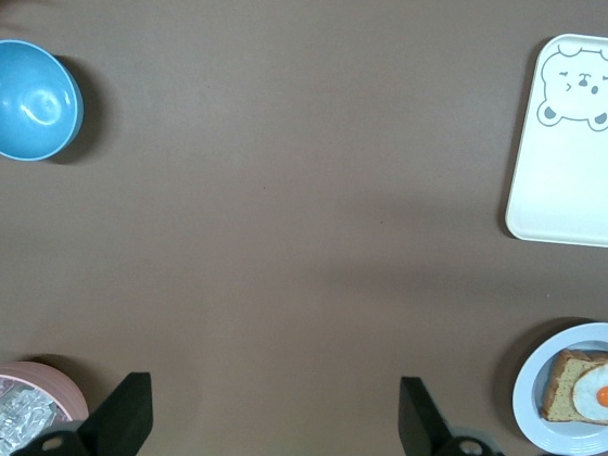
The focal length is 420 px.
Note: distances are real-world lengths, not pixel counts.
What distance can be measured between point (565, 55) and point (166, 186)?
1.791 feet

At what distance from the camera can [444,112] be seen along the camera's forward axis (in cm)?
55.6

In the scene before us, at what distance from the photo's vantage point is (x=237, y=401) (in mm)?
629

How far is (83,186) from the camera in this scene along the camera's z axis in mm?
562

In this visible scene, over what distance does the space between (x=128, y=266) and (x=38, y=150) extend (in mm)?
185

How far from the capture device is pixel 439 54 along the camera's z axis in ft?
1.780

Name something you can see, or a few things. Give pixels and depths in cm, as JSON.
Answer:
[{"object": "pale plate", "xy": [533, 404], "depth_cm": 61.6}]

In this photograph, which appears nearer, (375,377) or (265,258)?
(265,258)

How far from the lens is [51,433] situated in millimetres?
105

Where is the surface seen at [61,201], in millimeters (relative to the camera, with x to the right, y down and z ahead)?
(-328, -36, 565)

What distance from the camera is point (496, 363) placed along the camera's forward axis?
2.063 ft

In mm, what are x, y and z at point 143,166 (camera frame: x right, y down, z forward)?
(-213, -81, 559)

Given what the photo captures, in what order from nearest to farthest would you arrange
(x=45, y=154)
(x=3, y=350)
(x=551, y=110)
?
(x=45, y=154) < (x=551, y=110) < (x=3, y=350)

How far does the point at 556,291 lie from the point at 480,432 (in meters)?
0.251

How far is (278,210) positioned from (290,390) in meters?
0.275

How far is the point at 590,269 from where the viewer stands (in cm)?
60.4

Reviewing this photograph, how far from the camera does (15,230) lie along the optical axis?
22.50 inches

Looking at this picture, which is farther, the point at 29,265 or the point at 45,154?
the point at 29,265
